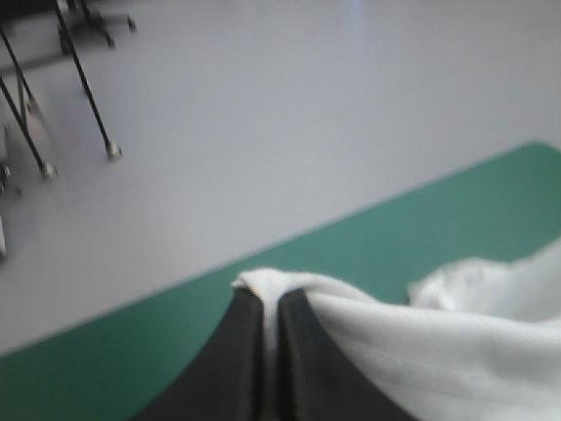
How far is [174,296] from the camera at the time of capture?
30.60 inches

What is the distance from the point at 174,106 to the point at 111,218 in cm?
104.7

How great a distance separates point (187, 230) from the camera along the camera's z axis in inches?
88.31

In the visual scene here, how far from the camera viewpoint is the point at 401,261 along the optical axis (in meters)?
0.783

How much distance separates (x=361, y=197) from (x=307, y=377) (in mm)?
2198

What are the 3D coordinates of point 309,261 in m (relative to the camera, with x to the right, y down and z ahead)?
(0.048, 0.084, 0.806)

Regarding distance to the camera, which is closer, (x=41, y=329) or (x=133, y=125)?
(x=41, y=329)

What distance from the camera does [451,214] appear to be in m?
0.862

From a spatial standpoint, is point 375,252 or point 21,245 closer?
point 375,252

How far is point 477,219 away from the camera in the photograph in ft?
2.772

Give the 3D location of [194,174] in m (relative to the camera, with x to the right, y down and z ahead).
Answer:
(-0.464, -0.194, 2.571)

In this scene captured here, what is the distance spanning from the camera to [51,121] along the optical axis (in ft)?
10.557

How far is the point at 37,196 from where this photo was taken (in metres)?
2.601

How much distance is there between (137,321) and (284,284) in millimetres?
682

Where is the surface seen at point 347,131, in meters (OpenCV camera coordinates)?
(0.370, -0.439, 2.667)

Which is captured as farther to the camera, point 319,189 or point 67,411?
point 319,189

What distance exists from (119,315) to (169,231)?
4.985 ft

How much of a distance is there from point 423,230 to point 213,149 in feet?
6.614

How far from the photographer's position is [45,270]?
2140mm

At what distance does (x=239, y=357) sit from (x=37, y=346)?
0.759 m

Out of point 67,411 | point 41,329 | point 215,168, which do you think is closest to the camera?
point 67,411

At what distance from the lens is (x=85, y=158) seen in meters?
2.830

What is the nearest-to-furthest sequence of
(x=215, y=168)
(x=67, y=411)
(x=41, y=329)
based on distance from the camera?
(x=67, y=411) < (x=41, y=329) < (x=215, y=168)
